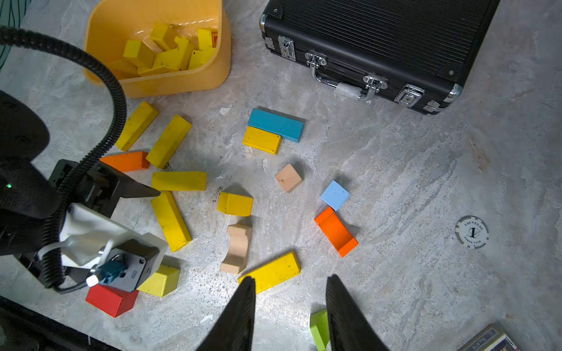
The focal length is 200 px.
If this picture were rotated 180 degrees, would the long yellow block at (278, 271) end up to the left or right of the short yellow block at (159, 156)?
Left
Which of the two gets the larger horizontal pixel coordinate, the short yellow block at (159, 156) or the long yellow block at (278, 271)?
The long yellow block
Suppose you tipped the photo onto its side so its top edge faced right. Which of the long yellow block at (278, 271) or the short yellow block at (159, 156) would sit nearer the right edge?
The short yellow block
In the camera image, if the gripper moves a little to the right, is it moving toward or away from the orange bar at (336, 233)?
Toward
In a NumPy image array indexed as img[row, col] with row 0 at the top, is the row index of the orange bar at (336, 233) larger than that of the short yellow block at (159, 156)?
Yes
